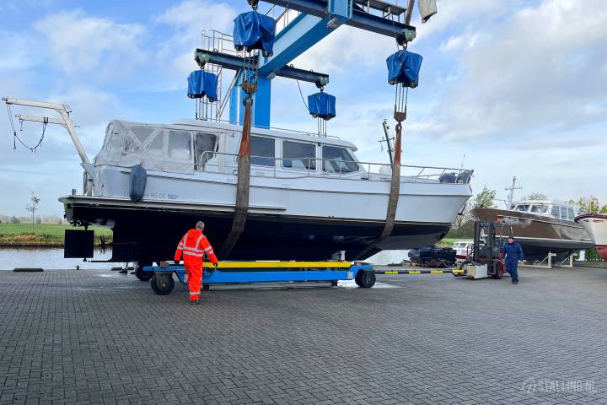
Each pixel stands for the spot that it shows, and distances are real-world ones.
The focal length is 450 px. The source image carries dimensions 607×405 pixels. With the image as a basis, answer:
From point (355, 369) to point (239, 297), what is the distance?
173 inches

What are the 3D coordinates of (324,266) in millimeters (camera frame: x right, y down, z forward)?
(447, 1378, 9711)

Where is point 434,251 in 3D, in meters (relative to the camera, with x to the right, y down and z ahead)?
(5.34, 1.98, 18.28)

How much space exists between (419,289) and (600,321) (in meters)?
3.81

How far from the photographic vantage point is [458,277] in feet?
43.7

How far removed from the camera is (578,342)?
5.67m

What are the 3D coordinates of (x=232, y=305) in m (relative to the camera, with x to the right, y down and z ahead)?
(-1.18, 1.69, 7.41)

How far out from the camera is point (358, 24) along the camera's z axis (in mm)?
11797

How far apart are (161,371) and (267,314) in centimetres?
290

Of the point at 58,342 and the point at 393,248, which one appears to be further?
the point at 393,248

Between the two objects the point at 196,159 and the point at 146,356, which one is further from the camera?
the point at 196,159

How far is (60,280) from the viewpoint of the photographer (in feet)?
33.2

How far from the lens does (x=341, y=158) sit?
1070 centimetres

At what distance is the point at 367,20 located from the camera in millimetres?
11812

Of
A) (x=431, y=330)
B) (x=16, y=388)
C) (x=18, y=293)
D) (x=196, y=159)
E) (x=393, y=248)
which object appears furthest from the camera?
(x=393, y=248)

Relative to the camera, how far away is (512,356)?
192 inches

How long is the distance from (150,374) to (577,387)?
12.2 feet

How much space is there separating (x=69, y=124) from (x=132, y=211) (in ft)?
9.43

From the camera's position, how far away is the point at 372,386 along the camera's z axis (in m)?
3.79

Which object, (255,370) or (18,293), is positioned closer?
(255,370)

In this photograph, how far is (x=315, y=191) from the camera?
966 centimetres

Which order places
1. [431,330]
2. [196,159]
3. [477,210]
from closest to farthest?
[431,330], [196,159], [477,210]

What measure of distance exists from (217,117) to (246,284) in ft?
19.5
